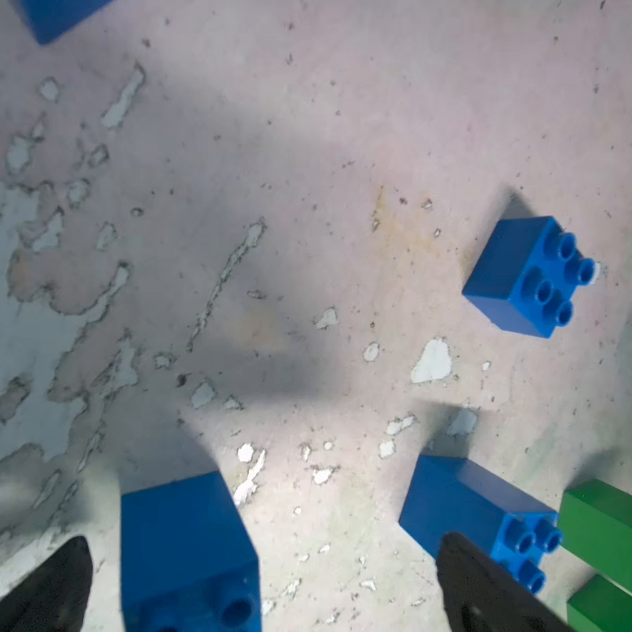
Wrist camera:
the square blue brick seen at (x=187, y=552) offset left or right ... 2 cm to the left
